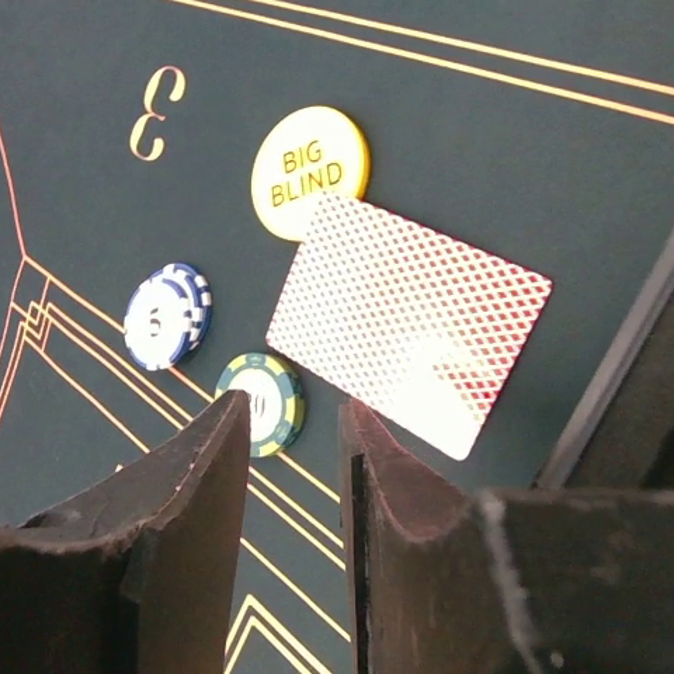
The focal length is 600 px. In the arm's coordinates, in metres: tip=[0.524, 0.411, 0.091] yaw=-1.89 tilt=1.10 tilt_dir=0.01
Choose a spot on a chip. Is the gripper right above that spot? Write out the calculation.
Chip: pixel (257, 375)
Going straight down, the gripper lands at: (403, 407)
Gap right in the picture ≈ -0.058 m
Gap up in the picture ≈ 0.012 m
Picture right, in the arm's axes = (cos(yaw), sin(yaw)) = (cos(-1.89), sin(-1.89)) = (-0.314, -0.949)
Picture up, in the arm's axes = (-sin(yaw), cos(yaw)) = (0.949, -0.314)
Move = gap right * picture right + gap up * picture up = -0.058 * (-0.314, -0.949) + 0.012 * (0.949, -0.314) = (0.030, 0.051) m
Target = tip + move = (0.524, 0.411) + (0.030, 0.051) = (0.554, 0.462) m
Distance to move = sqrt(0.030^2 + 0.051^2) = 0.059 m
Lined up (within 0.02 m)? 0.059 >= 0.02, so no
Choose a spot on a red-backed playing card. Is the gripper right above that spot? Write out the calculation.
Red-backed playing card: pixel (406, 315)
Going straight down, the gripper lands at: (403, 407)
Gap right in the picture ≈ 0.004 m
Gap up in the picture ≈ 0.031 m
Picture right, in the arm's axes = (cos(yaw), sin(yaw)) = (cos(-1.89), sin(-1.89)) = (-0.314, -0.949)
Picture up, in the arm's axes = (-sin(yaw), cos(yaw)) = (0.949, -0.314)
Move = gap right * picture right + gap up * picture up = 0.004 * (-0.314, -0.949) + 0.031 * (0.949, -0.314) = (0.028, -0.014) m
Target = tip + move = (0.524, 0.411) + (0.028, -0.014) = (0.552, 0.397) m
Distance to move = sqrt(0.028^2 + (-0.014)^2) = 0.031 m
Lined up (within 0.02 m)? 0.031 >= 0.02, so no
